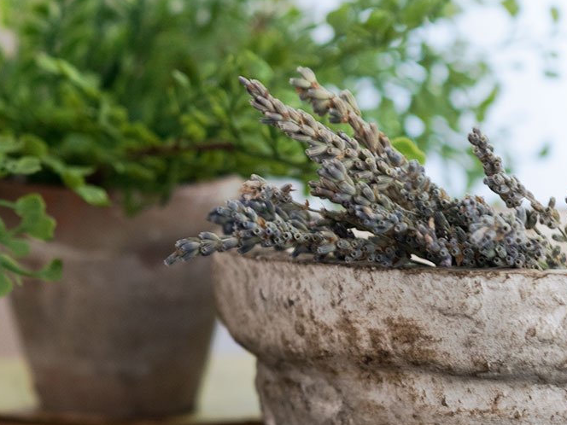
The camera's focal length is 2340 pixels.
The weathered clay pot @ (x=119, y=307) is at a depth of 91.2 centimeters.
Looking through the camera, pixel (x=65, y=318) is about 91.6 centimeters away.
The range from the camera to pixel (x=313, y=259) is 73.6 centimeters.
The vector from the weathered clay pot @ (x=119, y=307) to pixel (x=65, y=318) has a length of 2.2 centimeters.
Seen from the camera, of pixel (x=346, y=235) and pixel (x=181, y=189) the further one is pixel (x=181, y=189).
